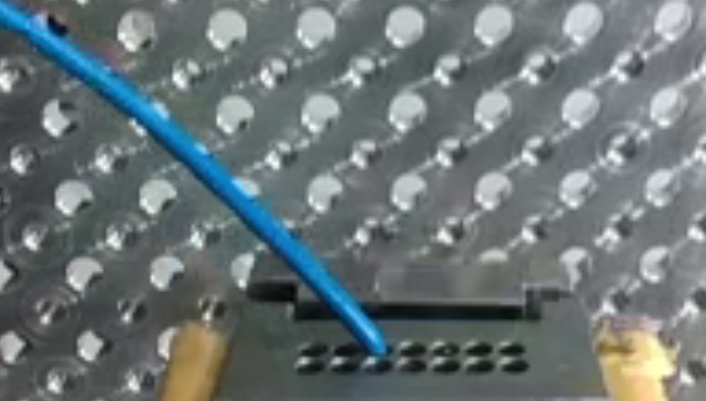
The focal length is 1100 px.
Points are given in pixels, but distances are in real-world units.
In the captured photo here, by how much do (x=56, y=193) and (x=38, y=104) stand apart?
0.022 m

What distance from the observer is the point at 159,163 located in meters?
0.271

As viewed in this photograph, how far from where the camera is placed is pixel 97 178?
0.271m

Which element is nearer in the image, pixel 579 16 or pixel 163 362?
pixel 579 16

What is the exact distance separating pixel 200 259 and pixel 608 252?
102 mm

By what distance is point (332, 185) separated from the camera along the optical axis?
0.273 meters

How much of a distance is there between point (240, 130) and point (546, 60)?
7.5cm

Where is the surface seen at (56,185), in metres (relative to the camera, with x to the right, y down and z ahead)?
(-0.072, -0.004, 0.272)

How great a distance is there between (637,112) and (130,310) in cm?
13.6

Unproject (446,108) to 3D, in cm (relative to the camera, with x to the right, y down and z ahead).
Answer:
(2.3, -2.2, 26.7)

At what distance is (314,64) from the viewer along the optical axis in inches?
10.38

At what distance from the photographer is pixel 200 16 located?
0.846 feet

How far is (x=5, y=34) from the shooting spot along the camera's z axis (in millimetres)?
260

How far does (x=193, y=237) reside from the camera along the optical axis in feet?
0.903

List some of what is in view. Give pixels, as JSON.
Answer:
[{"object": "black connector", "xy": [409, 399]}]

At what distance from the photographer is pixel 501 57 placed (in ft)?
0.860
